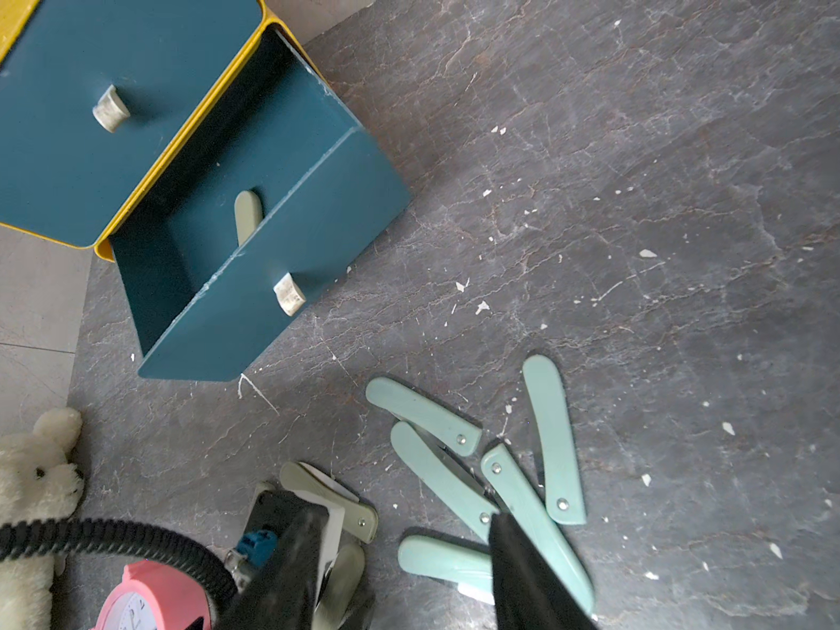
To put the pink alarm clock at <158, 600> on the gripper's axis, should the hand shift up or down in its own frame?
down
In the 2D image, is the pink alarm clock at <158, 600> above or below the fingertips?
below
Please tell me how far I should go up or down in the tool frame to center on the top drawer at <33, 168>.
up: 7.0 centimetres
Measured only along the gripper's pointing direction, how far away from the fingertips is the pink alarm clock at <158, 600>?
~11.2 centimetres
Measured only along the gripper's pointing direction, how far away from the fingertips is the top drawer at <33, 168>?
~14.7 centimetres
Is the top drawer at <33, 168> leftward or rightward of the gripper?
left
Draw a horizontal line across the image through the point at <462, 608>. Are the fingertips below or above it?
above
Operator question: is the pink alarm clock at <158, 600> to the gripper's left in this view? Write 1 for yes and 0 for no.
1
